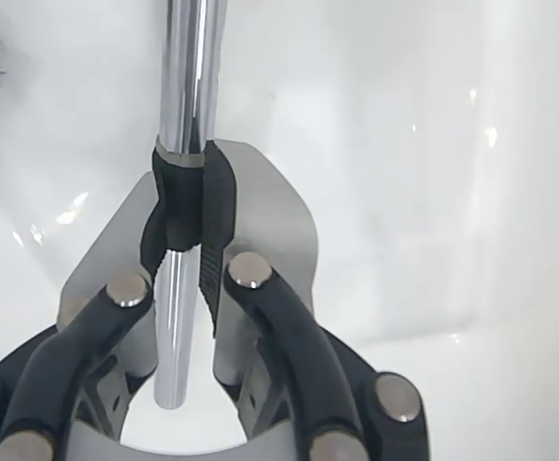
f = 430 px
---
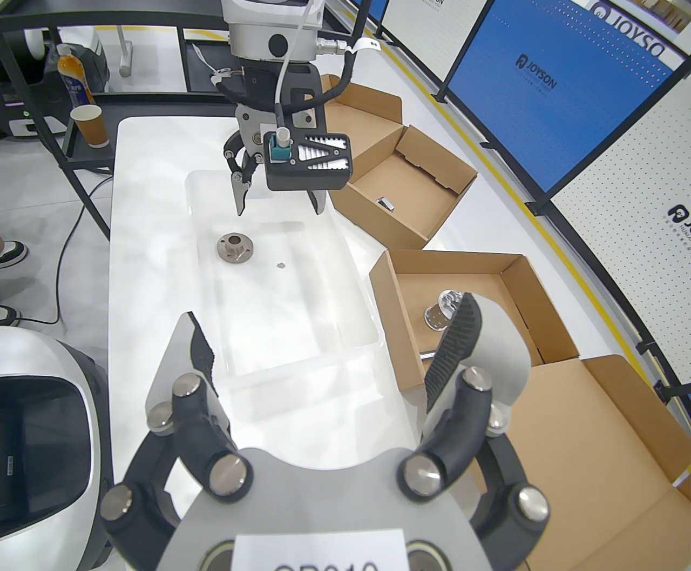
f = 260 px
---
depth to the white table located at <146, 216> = 38.6 cm
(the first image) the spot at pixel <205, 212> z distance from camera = 11.4 cm
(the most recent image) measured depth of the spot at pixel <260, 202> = 45.6 cm
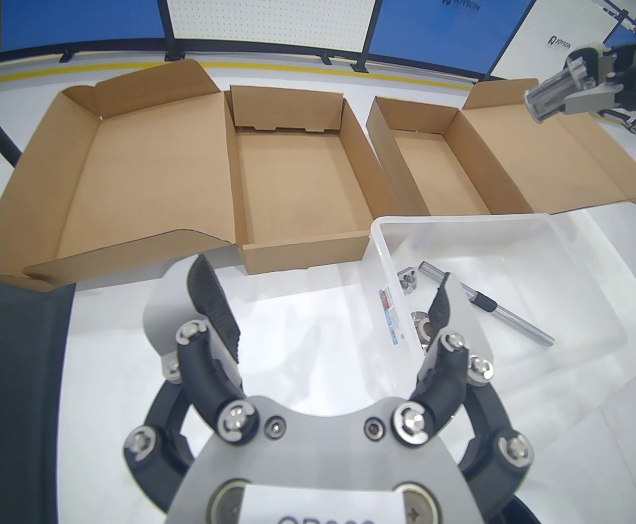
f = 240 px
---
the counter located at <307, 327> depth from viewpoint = 28.9 cm
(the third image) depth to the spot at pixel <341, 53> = 164.2 cm
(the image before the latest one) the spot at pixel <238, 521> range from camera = 5.0 cm
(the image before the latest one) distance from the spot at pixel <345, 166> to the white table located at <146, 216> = 35.4 cm
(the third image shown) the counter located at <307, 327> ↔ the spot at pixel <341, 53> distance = 210.2 cm
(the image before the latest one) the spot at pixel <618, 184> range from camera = 129.5 cm
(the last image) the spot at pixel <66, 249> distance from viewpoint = 27.0 cm
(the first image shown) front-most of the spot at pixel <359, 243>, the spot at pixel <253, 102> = the spot at pixel <253, 102>
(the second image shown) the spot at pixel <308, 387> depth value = 33.5 cm
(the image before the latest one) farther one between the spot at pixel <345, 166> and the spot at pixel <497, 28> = the spot at pixel <497, 28>
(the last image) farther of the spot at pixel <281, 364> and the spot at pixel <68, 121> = the spot at pixel <68, 121>
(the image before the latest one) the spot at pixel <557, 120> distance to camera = 138.1 cm
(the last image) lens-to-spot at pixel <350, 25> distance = 150.1 cm
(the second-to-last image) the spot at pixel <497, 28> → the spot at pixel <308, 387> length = 219.4 cm
